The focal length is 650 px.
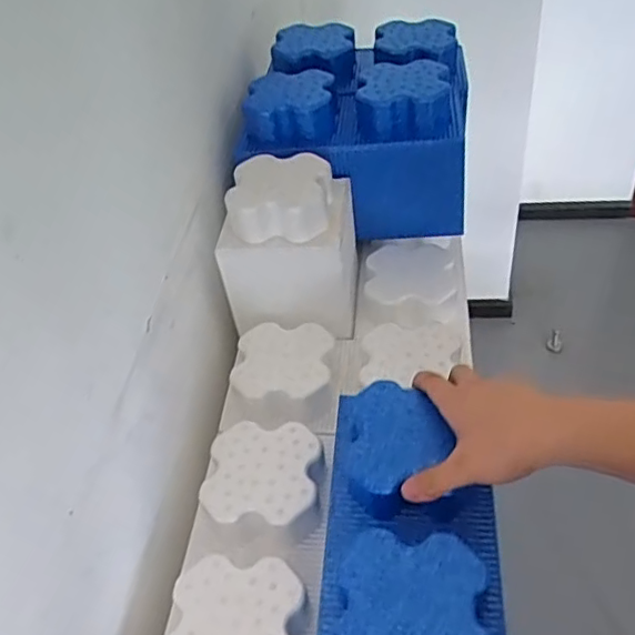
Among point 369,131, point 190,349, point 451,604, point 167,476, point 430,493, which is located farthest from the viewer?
point 369,131

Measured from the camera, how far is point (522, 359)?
2.047 meters

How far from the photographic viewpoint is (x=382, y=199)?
85.7 cm

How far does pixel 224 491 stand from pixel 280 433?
0.085 metres

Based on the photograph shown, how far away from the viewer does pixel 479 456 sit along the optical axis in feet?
1.714

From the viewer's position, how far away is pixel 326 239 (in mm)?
763

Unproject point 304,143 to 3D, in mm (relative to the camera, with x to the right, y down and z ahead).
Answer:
(-16, -222, 824)

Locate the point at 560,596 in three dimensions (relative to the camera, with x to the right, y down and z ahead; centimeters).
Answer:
(56.3, 64.7, 149.8)

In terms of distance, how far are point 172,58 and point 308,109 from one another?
0.172m

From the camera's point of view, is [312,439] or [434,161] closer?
[312,439]

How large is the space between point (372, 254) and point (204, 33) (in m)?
0.347

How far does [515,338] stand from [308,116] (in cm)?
142.2

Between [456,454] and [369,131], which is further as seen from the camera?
[369,131]

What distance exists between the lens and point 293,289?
0.795 metres

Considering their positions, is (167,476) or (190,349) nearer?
(167,476)

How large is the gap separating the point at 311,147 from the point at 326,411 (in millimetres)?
335

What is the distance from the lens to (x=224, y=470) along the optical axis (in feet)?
2.180

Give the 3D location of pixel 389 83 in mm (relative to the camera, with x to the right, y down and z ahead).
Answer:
(90, -292, 801)

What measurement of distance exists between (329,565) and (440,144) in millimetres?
507

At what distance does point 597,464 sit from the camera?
49.3 centimetres

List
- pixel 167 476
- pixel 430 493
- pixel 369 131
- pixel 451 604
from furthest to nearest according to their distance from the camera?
1. pixel 369 131
2. pixel 167 476
3. pixel 430 493
4. pixel 451 604

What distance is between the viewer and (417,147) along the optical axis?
2.622 feet

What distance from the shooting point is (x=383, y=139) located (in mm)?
800
